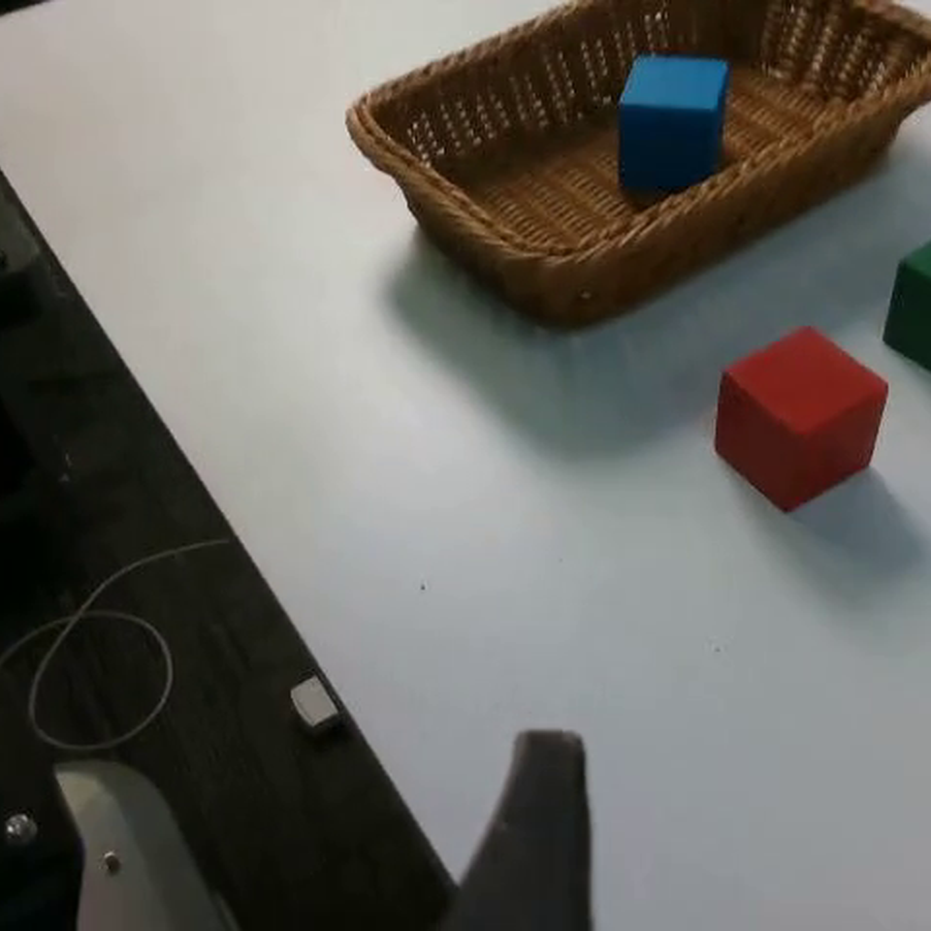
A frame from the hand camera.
[request] How far away from the viewer does the blue cube at column 670, row 117 sit? Report lengths in inches. Just the number.
[reply] 24.2
[request] How far away from the viewer does the wicker basket at column 493, row 136 sit? Report lengths in inches. Just the number.
[reply] 26.9
[request] How far away from the viewer does the red cube at column 800, row 412 sit? Report lengths in inches. Just the number.
[reply] 18.9
[request] Width of the red cube at column 800, row 412 greater than 1.5 inches? Write 1 for yes and 0 for no.
[reply] 1
